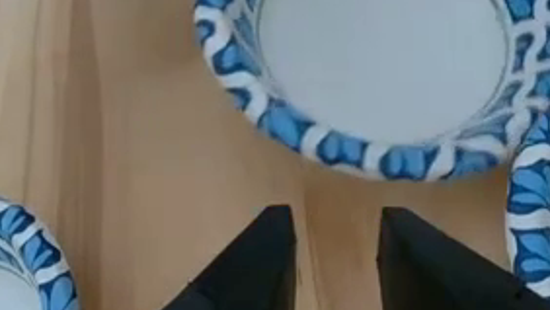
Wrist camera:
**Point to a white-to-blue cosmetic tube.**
White-to-blue cosmetic tube not visible

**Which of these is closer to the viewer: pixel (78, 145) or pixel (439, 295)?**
Pixel (439, 295)

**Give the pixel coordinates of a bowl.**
(383, 24)

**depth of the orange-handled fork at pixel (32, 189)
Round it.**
Not in view

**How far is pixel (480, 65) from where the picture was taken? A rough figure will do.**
Approx. 287 mm

